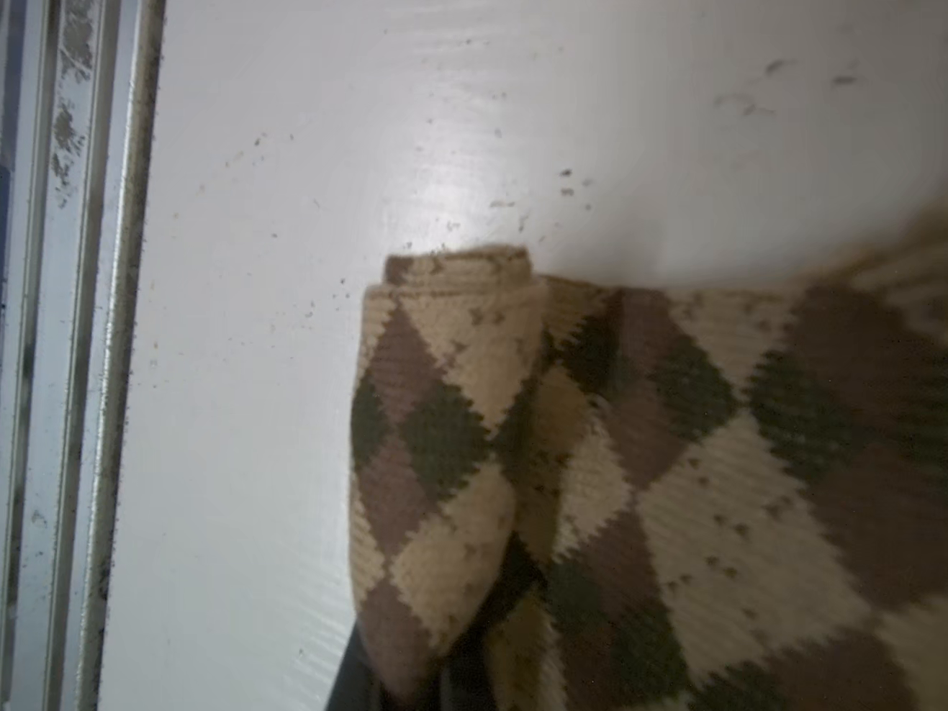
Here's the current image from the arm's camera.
In camera terms, does the TCP go up or down to point at the small roll at (436, 422)? up
Lateral offset, tool tip to the small roll at (436, 422)? right: 0.2 inches
What's the depth to the small roll at (436, 422)? about 2.7 inches
